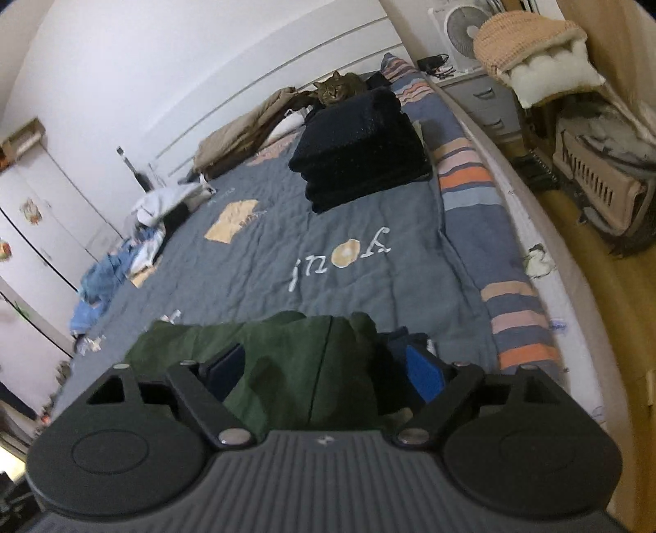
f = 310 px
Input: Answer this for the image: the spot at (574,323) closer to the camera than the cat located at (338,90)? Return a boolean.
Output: True
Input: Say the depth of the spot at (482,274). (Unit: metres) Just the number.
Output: 0.354
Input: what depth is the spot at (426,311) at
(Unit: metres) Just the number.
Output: 0.373
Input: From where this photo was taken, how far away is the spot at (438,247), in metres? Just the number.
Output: 0.433
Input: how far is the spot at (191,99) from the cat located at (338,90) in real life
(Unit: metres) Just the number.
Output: 1.042
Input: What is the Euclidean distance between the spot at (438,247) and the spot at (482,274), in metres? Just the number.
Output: 0.094
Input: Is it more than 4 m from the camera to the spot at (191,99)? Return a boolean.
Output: False
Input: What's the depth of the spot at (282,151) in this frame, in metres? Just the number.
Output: 1.129
